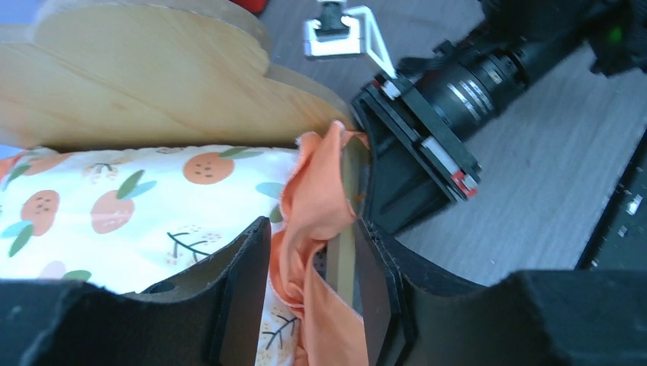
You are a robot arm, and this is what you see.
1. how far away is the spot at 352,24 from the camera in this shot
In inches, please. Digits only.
8
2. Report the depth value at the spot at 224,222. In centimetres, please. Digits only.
22
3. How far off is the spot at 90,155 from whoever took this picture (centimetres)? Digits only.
28
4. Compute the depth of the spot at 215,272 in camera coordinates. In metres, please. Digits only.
0.08
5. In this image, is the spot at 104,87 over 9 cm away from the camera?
Yes.
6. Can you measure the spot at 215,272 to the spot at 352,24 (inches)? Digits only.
7
